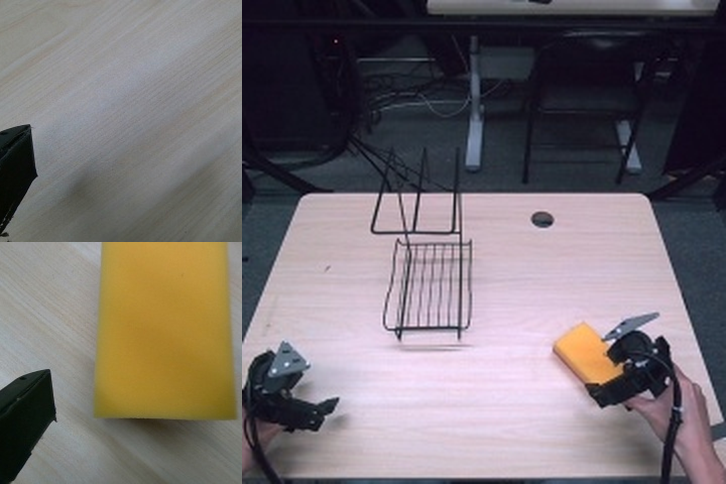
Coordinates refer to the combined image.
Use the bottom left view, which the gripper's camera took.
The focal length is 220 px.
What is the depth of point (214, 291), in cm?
11.0
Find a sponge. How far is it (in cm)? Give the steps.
Position in the image: (164, 327)
Opposite edges: (98, 331), (230, 331)
Apparent size = 230 - 98 = 132 px
True size ≈ 6.5 cm
Distance from the camera = focal length × true size / apparent size = 220 × 6.5 / 132 = 10.8 cm
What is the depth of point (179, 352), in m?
0.103
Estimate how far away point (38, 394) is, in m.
0.077
